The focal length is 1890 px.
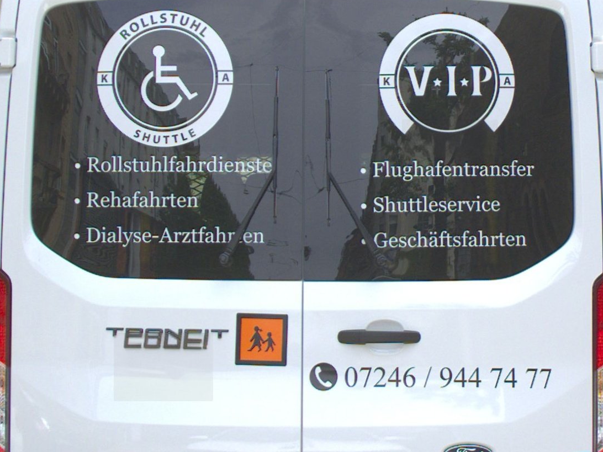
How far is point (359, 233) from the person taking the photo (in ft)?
17.4

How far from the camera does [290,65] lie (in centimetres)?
530

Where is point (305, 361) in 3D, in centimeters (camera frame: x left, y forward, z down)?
(-1, 527, 38)

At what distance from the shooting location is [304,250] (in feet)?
17.4

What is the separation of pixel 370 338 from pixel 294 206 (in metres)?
0.46

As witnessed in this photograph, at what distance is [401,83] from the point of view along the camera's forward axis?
536cm

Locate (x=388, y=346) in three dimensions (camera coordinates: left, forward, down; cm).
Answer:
(-24, 530, 34)

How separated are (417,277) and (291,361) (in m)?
0.42

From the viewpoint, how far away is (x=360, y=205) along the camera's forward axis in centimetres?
529

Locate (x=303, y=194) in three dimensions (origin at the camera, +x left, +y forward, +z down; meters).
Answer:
(-0.01, 5.30, -0.09)

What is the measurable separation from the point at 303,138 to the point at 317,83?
17cm

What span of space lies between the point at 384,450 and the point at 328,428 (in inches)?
6.4

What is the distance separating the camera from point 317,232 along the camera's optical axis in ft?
17.4

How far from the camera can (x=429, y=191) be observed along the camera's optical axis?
5311mm

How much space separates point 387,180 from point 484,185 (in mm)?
274

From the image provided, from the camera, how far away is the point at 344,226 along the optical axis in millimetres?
5298

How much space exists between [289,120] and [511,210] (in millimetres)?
807

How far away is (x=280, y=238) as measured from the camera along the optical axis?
17.0ft
